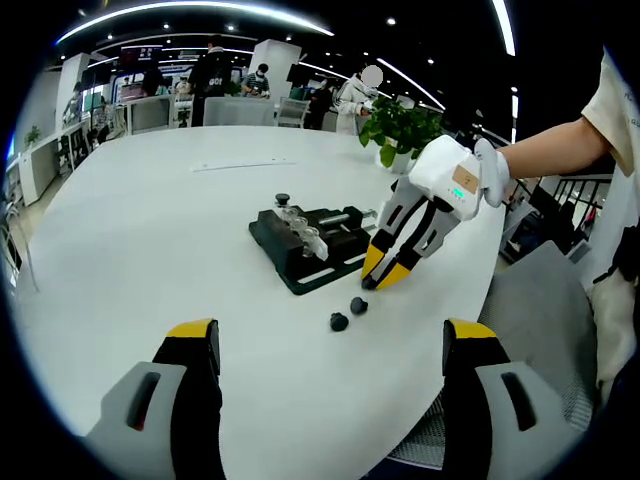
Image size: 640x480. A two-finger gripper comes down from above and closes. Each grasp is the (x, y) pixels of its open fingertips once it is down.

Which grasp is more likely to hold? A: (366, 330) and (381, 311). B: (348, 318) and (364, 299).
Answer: B

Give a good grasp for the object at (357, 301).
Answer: [[340, 297], [374, 319]]

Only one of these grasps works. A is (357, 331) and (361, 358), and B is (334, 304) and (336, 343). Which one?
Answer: B

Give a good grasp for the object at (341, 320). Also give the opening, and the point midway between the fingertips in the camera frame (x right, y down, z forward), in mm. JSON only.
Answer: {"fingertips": [[310, 324], [362, 322]], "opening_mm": 56, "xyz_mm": [10, 93, 200]}

